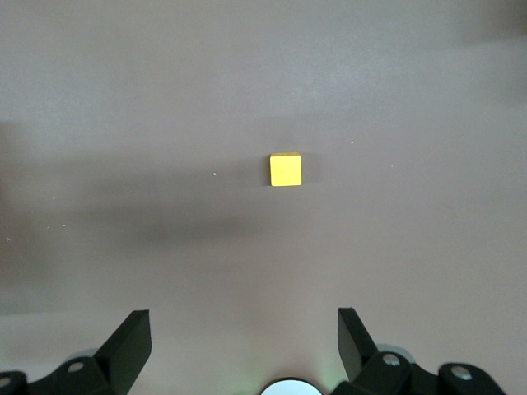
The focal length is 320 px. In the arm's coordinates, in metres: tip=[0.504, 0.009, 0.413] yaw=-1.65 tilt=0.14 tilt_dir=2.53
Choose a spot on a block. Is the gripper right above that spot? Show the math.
Block: at (286, 170)
Where the gripper would land: (272, 182)
Offset right in the picture ~ 0.022 m
Offset up in the picture ~ 0.019 m
Picture right, in the arm's axes = (cos(yaw), sin(yaw)) = (cos(-1.65), sin(-1.65)) = (-0.079, -0.997)
Picture up, in the arm's axes = (-sin(yaw), cos(yaw)) = (0.997, -0.079)
Move = offset right * picture right + offset up * picture up = 0.022 * (-0.079, -0.997) + 0.019 * (0.997, -0.079) = (0.017, -0.023) m
New position = tip + move = (0.504, 0.009) + (0.017, -0.023) = (0.521, -0.014) m
Distance to move = sqrt(0.017**2 + (-0.023)**2) = 0.029 m
Lined up (within 0.02 m)? 0.029 >= 0.02, so no
